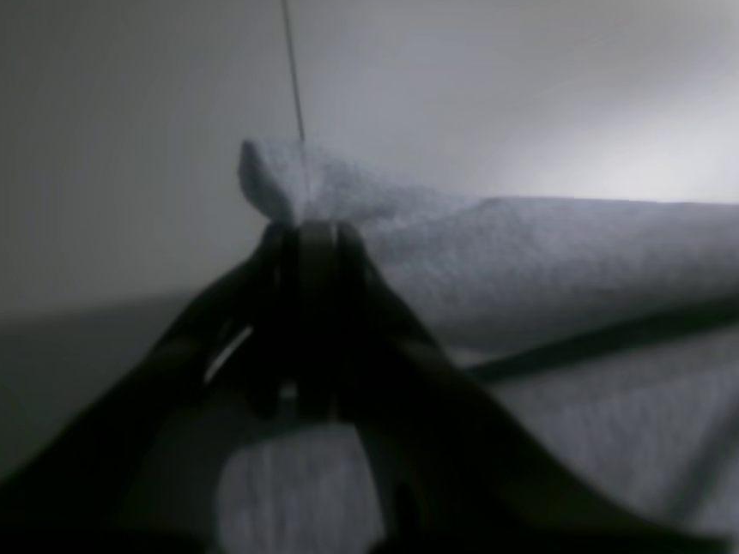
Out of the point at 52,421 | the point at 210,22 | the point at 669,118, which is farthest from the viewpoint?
the point at 669,118

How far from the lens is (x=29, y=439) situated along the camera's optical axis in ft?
0.44

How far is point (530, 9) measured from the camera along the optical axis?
0.27 m

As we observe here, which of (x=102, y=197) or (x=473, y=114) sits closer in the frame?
(x=102, y=197)

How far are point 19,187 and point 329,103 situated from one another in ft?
0.42

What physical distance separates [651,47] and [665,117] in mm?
49

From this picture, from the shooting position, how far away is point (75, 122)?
16.1 centimetres

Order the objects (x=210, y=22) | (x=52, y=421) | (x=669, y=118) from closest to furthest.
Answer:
(x=52, y=421)
(x=210, y=22)
(x=669, y=118)

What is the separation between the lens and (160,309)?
0.16m

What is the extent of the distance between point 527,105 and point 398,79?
7.3 cm

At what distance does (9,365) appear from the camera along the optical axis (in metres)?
0.14

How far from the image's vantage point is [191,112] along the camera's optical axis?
0.590 feet

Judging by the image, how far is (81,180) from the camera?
0.16 meters

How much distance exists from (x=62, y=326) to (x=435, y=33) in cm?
21.7

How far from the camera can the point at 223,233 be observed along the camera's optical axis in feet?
0.57

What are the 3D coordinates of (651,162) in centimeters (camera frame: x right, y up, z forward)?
(15.4, 6.4, 28.0)

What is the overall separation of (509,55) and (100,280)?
230mm

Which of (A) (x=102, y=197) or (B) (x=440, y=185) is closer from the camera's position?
(A) (x=102, y=197)

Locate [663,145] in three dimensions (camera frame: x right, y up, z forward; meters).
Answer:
(0.165, 0.075, 0.288)

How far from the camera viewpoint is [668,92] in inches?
11.90

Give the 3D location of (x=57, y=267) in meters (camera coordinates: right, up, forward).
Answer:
(-0.108, 0.003, 0.148)

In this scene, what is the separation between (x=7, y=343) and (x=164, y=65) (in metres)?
0.12

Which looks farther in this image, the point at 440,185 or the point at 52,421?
the point at 440,185
